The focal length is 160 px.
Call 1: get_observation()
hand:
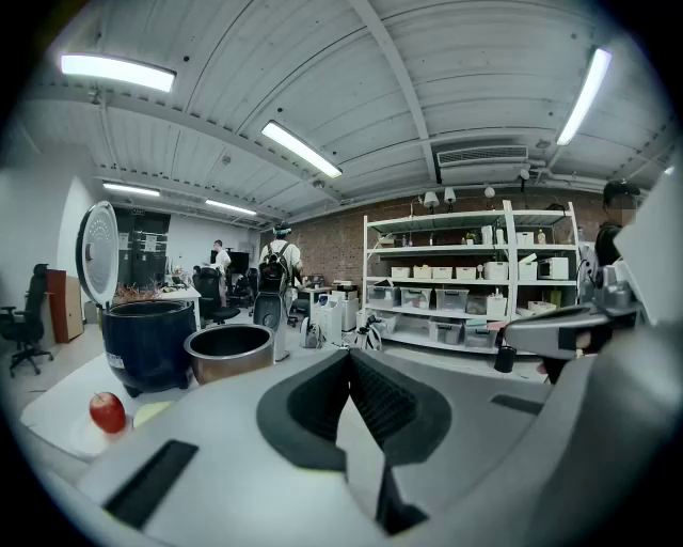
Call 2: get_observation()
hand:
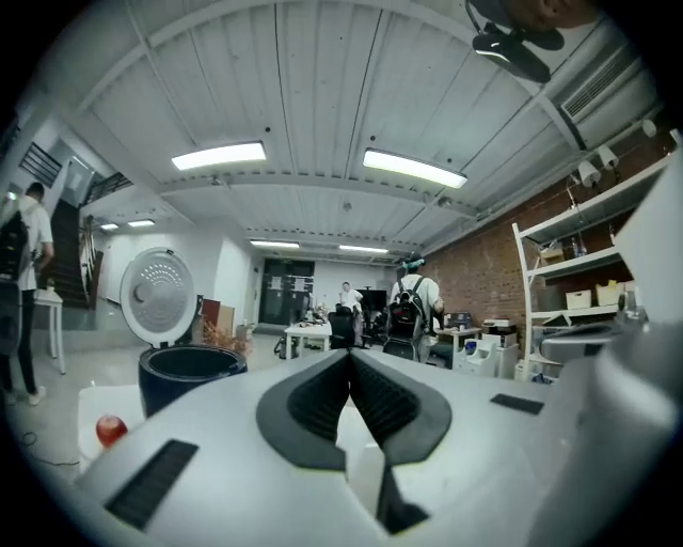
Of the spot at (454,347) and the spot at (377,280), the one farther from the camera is the spot at (377,280).
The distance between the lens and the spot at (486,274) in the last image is 2.2 m.
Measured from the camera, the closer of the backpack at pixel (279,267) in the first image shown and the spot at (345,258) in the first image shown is the backpack at pixel (279,267) in the first image shown.
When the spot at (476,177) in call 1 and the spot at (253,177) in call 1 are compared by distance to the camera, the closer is the spot at (476,177) in call 1.
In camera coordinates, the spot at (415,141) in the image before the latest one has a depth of 1.6 m.
